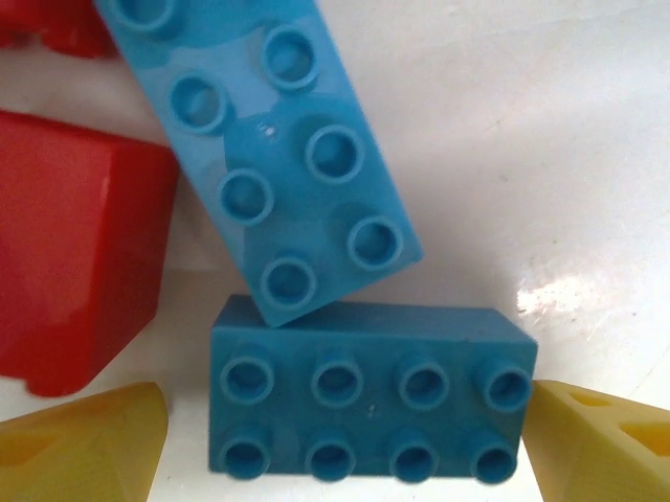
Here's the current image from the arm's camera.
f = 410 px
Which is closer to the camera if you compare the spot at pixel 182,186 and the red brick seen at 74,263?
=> the red brick seen at 74,263
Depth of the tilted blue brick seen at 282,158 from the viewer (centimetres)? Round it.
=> 7 cm
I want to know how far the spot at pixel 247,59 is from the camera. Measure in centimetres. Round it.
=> 6 cm
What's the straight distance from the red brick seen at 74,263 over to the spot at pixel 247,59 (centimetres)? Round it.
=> 4 cm
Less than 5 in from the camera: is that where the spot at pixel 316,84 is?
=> yes
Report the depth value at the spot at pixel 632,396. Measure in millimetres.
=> 106 mm
